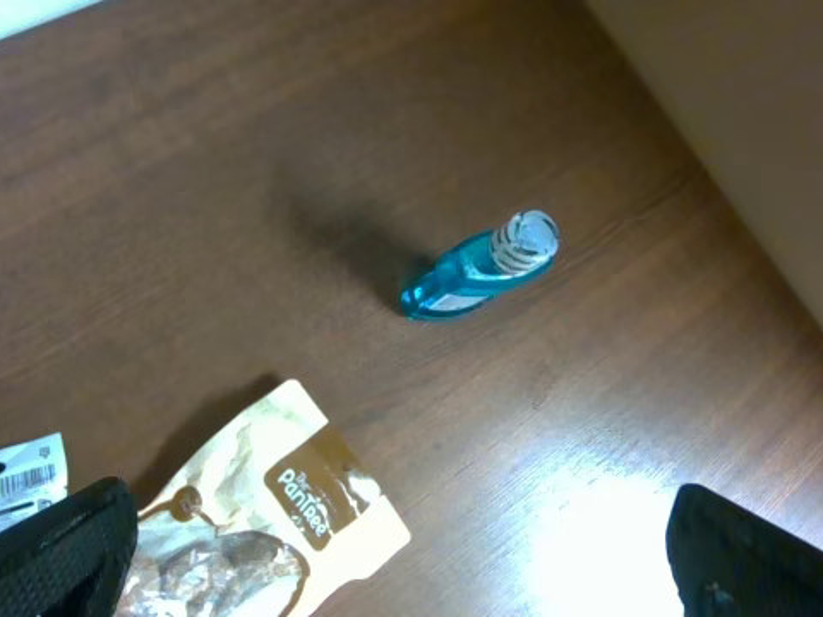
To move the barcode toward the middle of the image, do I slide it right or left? right
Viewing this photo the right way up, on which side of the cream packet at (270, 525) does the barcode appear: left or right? left
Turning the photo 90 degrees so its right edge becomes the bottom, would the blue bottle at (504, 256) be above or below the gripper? below
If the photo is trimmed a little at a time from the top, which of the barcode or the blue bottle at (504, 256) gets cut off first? the blue bottle
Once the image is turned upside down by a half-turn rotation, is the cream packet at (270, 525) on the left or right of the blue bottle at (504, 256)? right
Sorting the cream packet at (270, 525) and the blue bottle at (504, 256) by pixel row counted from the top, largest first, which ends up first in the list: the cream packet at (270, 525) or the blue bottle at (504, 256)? the cream packet
